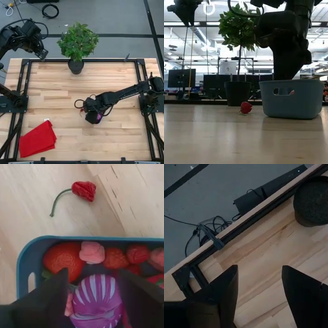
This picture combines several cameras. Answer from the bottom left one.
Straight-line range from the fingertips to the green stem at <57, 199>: 3.9 in.
